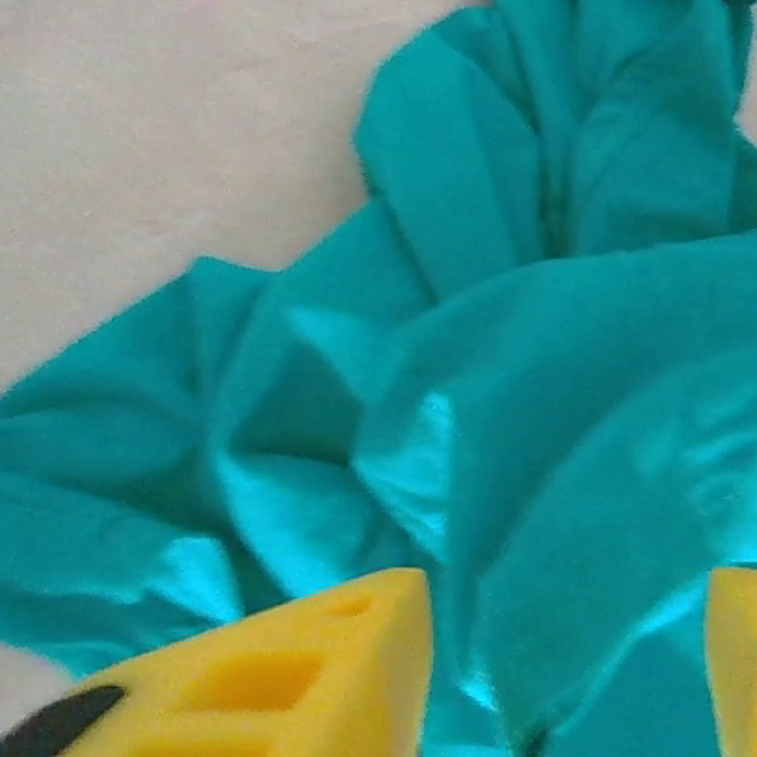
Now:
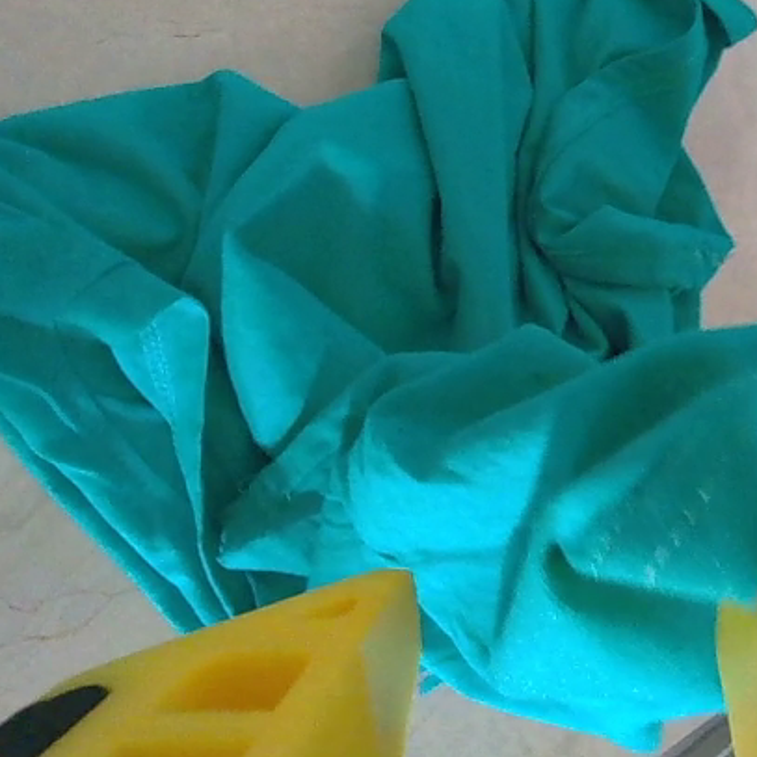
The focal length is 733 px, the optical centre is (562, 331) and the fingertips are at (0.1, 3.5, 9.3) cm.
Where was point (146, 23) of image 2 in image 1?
[122, 232]
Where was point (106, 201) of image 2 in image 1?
[109, 443]
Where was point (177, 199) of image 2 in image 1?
[176, 416]
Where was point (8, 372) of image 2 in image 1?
[61, 639]
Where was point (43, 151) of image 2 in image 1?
[46, 409]
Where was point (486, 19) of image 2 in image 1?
[450, 94]
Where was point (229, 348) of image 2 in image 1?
[266, 558]
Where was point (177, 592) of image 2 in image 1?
out of view
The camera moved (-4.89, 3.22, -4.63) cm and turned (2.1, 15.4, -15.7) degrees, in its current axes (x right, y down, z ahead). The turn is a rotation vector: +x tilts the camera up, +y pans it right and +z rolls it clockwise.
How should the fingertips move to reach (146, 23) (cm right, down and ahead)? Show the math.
Same point in image 1: (122, 232)
Lens distortion: small
With the camera's turn undone = (122, 232) rotated by (-2.1, -15.4, 15.7) degrees = (-144, 68)
Shift in x = -144 - 146 = -290 px
Pixels from centre = -144 - 562 = -706 px
Depth = (focal length * move right - pixels from centre * move ahead) / shift = (733 * (-4.89) - (-706) * (-4.63)) / (-290) = (-3584.37 - 3268.78) / (-290) = -6853.15 / (-290) = 23.6 cm
Right of the camera: about -13.6 cm
Down from the camera: about -10.1 cm
From the fingertips = (right, down, depth) - fingertips = (-13.6, -10.1, 23.6) - (0.1, 3.5, 9.3) = (-13.7, -13.6, 14.3) cm
Between the fingers? no
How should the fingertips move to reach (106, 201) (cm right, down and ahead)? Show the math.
Same point in image 1: (109, 443)
Lens distortion: small
With the camera's turn undone = (109, 443) rotated by (-2.1, -15.4, 15.7) degrees = (-251, 311)
Shift in x = -251 - 106 = -357 px
Pixels from centre = -251 - 562 = -813 px
Depth = (focal length * move right - pixels from centre * move ahead) / shift = (733 * (-4.89) - (-813) * (-4.63)) / (-357) = (-3584.37 - 3764.19) / (-357) = -7348.56 / (-357) = 20.6 cm
Right of the camera: about -13.0 cm
Down from the camera: about -3.7 cm
From the fingertips = (right, down, depth) - fingertips = (-13.0, -3.7, 20.6) - (0.1, 3.5, 9.3) = (-13.1, -7.2, 11.3) cm
Between the fingers? no
